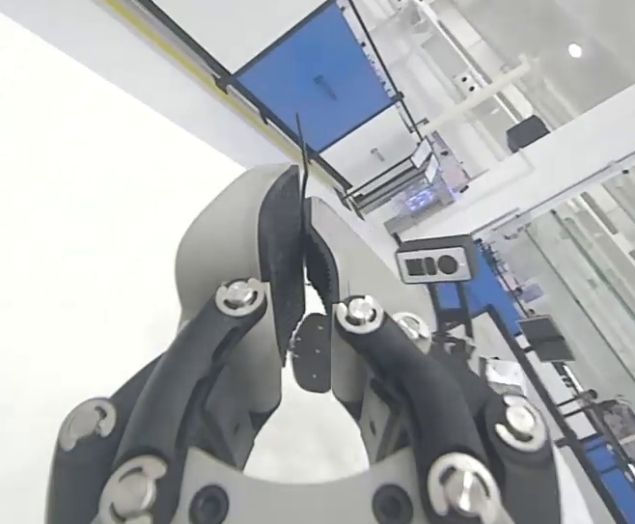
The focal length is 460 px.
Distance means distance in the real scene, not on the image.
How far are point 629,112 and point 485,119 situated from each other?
6.167 feet

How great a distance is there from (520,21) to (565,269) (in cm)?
305.4

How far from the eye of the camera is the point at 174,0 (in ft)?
6.90

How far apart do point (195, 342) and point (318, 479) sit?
1.519ft

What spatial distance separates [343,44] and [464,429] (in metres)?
2.96

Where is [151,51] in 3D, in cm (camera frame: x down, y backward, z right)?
(-107.6, -206.0, -85.1)

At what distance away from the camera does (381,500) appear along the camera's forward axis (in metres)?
0.07

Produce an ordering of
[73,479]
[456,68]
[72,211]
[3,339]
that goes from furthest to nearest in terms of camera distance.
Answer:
[456,68], [72,211], [3,339], [73,479]

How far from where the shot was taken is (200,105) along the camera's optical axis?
7.545 ft

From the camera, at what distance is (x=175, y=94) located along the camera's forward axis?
2.09m

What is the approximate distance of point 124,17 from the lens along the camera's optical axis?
1977 mm

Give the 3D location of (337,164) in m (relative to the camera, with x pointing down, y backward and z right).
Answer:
(-0.865, -3.747, 0.175)

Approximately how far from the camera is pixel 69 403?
0.28 m

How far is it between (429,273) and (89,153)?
1.154 feet

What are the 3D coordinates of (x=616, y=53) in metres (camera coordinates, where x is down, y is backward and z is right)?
(-2.117, -4.214, 3.020)

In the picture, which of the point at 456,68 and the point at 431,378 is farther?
the point at 456,68

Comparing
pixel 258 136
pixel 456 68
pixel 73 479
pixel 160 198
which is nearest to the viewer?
pixel 73 479

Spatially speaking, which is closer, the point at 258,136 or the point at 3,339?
the point at 3,339

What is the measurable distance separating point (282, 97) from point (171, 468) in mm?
3084

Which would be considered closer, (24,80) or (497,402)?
(497,402)

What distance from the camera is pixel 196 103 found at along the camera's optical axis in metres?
2.27

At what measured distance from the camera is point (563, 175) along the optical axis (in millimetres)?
3751

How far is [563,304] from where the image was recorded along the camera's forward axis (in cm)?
538.9
